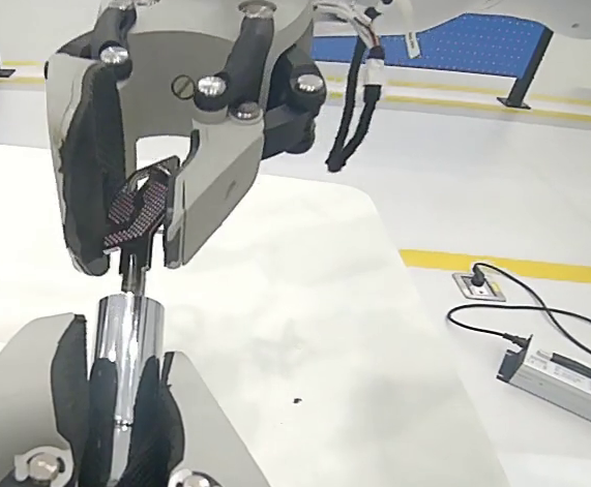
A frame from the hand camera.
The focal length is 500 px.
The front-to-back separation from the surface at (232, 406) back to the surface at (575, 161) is 2387 millimeters.
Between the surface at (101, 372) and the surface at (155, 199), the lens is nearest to the surface at (101, 372).
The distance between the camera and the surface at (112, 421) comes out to 101 millimeters.
